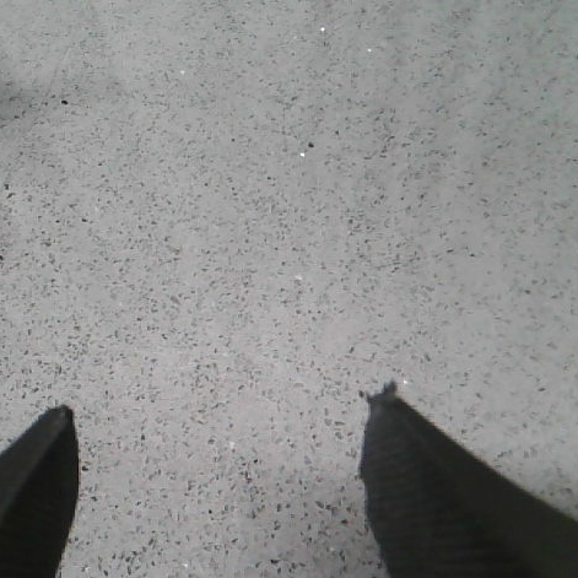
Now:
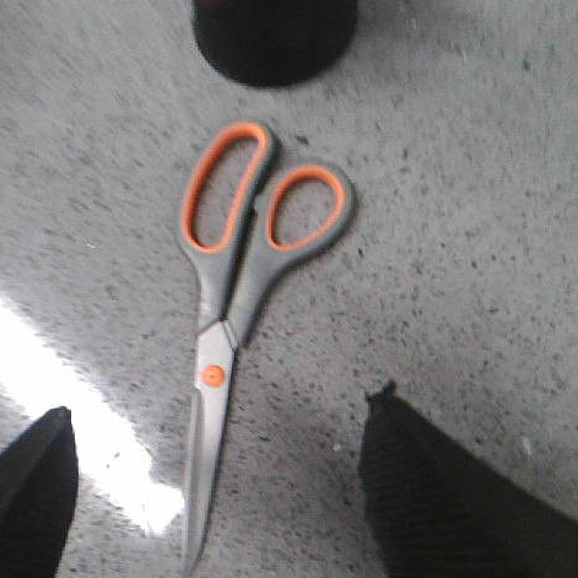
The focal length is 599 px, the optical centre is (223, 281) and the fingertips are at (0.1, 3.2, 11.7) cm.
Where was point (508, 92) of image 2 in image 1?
[60, 120]
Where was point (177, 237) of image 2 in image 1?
out of view
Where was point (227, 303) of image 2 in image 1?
out of view
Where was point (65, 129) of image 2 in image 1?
out of view
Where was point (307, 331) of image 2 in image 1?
out of view
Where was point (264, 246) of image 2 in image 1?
out of view
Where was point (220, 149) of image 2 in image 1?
out of view
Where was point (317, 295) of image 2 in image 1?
out of view
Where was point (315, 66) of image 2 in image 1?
out of view
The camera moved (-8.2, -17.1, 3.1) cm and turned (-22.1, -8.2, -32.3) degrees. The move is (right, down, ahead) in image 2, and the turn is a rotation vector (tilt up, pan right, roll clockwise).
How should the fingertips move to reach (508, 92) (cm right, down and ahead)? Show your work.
In image 1: (60, 120)
Lens distortion: small
Without the rotation = (60, 120) rotated by (22.1, 8.2, 32.3) degrees = (326, -211)
Parallax in y = -211 − 92 = -303 px
Pixels from centre = -211 − 281 = -492 px
Depth = (focal length × move down − pixels from centre × move ahead) ÷ parallax = (599 × (-17.1) − (-492) × 3.1) ÷ (-303) = (-10242.9 − (-1525.2)) ÷ (-303) = -8717.7 ÷ (-303) = 28.8 cm
Right of the camera ≈ 13.6 cm
Down from the camera ≈ -9.0 cm
Offset = (right, down, depth) − fingertips = (13.6, -9.0, 28.8) − (0.1, 3.2, 11.7) = (13.5, -12.2, 17.1) cm
Would the fingertips close on that exact spot? no
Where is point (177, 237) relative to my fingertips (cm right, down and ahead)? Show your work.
In image 1: out of view, so can't triangulate
Depth by eye ≈ 27.3 cm
Right of the camera = (x − centre x) × depth ÷ focal length = (177 − 223) × 27.3 ÷ 599 = -2.1 cm
Down from the camera = (y − centre y) × depth ÷ focal length = (237 − 281) × 27.3 ÷ 599 = -2.0 cm
Offset = (right, down, depth) − fingertips = (-2.1, -2.0, 27.3) − (0.1, 3.2, 11.7) = (-2.2, -5.2, 15.6) cm
Would the fingertips close on that exact spot? no
